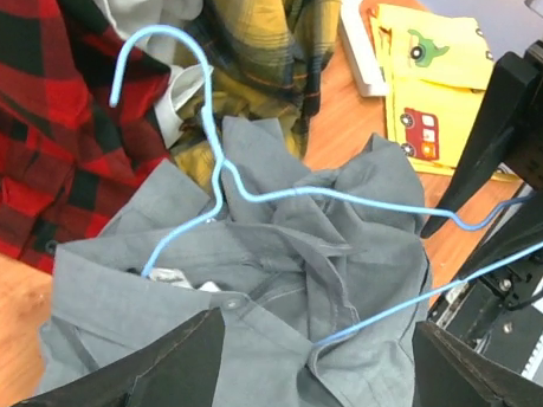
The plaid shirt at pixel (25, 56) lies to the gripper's left.
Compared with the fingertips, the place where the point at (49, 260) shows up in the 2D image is higher.
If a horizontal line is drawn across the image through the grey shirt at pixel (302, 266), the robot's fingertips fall below it.
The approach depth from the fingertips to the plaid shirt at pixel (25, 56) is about 179 mm.
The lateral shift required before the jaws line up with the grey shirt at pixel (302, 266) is 16 mm left.
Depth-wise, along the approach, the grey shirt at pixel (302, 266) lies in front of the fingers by 164 mm.
